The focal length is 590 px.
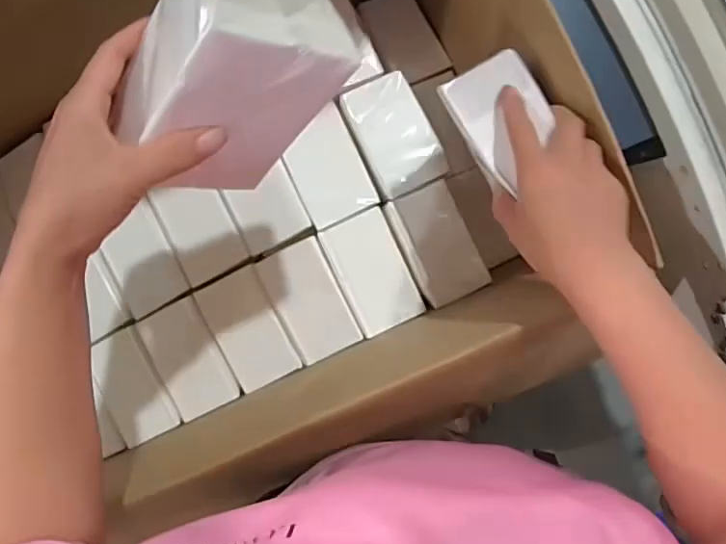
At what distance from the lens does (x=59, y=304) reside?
0.915 feet

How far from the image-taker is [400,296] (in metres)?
0.60

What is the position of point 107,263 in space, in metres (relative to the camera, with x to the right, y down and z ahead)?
(-0.267, -0.016, 0.581)

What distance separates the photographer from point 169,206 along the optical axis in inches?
31.89

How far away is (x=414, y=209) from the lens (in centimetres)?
57.5

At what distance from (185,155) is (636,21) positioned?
375 mm

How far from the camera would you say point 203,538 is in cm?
27.5

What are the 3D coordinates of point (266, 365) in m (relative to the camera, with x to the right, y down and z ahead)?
(-0.099, 0.094, 0.597)

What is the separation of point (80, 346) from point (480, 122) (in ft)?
1.03

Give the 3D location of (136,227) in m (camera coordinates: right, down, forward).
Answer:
(-0.234, -0.052, 0.581)

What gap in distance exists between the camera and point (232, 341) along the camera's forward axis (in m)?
0.59

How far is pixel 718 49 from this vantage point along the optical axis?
403mm

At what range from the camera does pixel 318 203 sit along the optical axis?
0.58m

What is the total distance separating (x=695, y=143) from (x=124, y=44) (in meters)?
0.43

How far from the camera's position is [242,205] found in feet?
1.92
